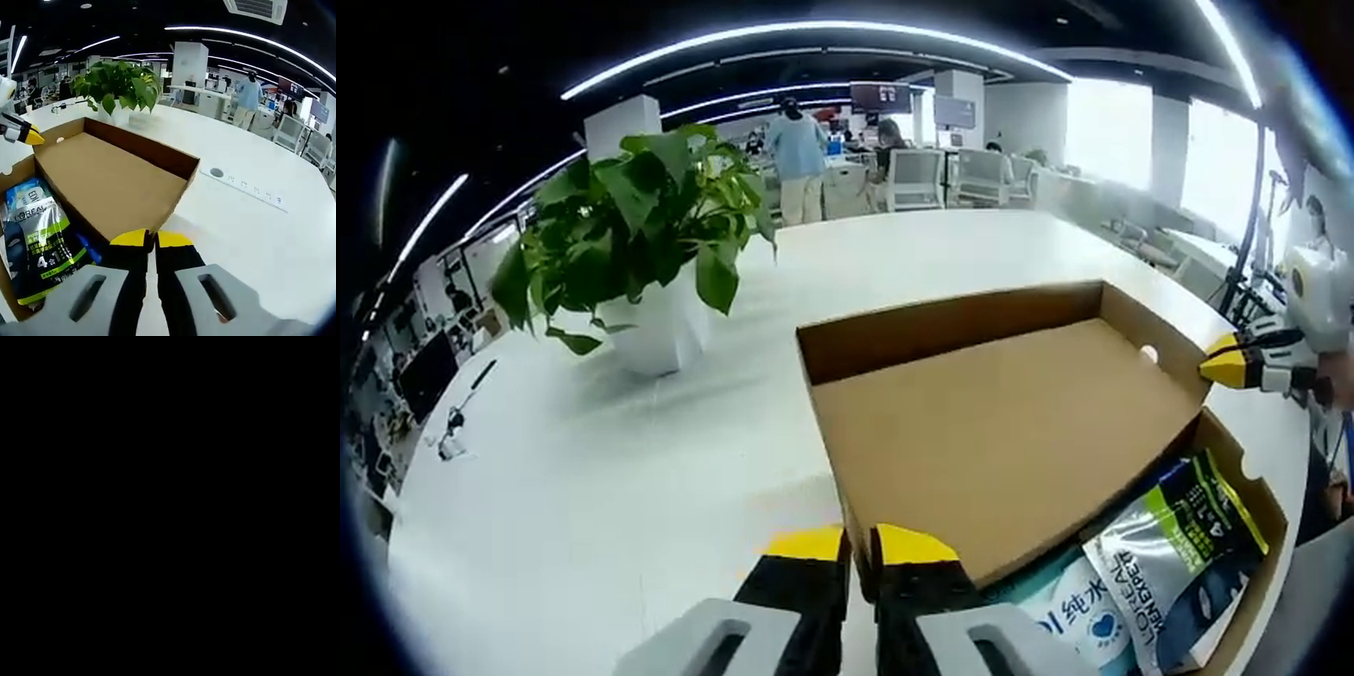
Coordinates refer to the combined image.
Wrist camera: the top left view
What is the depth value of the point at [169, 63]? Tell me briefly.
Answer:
Looks like 4.895 meters.
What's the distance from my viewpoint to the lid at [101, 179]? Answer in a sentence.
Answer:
It's 0.198 meters away.
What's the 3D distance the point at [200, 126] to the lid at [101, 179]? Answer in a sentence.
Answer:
My estimate is 0.618 meters.
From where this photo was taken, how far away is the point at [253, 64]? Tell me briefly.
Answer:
Approximately 4.126 meters.
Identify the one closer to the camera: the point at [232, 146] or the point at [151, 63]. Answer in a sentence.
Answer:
That would be the point at [232, 146].
